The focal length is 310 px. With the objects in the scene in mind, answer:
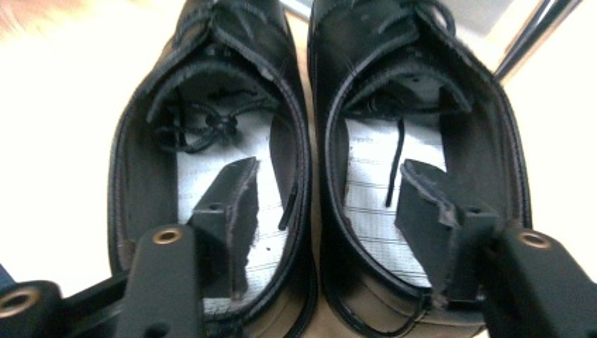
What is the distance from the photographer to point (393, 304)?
0.301 ft

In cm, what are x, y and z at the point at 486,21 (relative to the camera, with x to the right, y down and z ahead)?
(17.0, -13.2, 27.4)

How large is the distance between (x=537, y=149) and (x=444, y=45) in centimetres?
12.9

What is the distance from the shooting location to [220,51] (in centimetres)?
16.1

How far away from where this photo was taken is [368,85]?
0.17m

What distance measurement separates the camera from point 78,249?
188mm

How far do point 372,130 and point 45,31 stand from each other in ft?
0.96

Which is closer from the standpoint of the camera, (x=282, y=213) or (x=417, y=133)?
(x=282, y=213)

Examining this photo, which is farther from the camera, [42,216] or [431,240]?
[42,216]

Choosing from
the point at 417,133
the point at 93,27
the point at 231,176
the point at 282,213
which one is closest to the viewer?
the point at 231,176

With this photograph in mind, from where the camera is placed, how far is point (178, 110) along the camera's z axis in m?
0.20

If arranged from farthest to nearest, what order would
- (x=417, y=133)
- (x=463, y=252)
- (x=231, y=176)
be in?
1. (x=417, y=133)
2. (x=231, y=176)
3. (x=463, y=252)

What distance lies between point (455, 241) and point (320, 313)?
12.5cm

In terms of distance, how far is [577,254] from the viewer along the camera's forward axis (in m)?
0.19

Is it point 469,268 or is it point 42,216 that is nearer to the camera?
point 469,268

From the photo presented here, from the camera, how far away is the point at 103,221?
0.644ft

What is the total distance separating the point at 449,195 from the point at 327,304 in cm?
12.1

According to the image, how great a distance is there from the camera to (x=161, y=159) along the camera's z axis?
18.4 centimetres

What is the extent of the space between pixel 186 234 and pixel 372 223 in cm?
14.8

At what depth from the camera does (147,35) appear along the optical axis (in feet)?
0.87

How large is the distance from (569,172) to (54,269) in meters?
0.34

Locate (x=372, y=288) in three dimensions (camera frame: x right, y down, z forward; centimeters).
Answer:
(2.3, 3.8, 9.6)

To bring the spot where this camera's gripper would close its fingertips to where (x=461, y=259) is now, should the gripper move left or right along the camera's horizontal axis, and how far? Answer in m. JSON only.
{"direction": "right", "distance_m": 0.031}

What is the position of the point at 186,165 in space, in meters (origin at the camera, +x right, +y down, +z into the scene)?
(-0.076, -0.002, 0.210)

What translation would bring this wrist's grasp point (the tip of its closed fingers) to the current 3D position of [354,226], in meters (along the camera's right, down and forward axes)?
(0.027, 0.030, 0.082)

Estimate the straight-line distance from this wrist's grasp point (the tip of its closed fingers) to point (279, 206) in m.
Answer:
0.09

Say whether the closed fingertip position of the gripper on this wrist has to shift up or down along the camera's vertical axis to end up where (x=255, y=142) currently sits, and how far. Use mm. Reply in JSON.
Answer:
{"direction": "up", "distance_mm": 25}
